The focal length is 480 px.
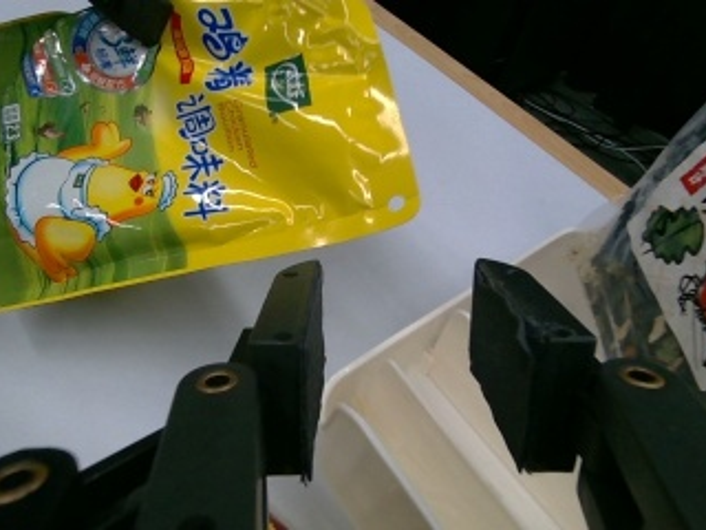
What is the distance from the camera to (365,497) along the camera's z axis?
17.5 cm

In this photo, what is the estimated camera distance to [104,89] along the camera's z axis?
0.225 metres

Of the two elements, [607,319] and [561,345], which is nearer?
[561,345]

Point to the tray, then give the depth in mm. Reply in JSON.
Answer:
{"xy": [420, 442], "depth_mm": 202}

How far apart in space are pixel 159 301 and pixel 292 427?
219mm

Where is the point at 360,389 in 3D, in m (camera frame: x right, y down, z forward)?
(0.004, 0.055, 0.214)

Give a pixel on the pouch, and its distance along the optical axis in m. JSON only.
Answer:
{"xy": [188, 144], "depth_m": 0.218}

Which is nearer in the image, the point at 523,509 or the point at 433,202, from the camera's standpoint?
the point at 523,509

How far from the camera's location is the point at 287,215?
0.210m

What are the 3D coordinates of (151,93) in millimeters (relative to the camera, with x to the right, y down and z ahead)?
(-94, -80, 223)

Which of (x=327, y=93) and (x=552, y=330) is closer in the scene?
(x=552, y=330)

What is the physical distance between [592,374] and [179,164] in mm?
194

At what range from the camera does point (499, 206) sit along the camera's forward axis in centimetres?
38.3

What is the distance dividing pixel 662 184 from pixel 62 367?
306 mm

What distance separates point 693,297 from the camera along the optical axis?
198mm

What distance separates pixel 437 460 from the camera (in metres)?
0.196

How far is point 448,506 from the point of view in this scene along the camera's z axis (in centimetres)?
20.1

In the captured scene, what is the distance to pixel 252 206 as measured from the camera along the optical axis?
21.0cm

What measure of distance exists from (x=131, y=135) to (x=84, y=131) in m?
0.023
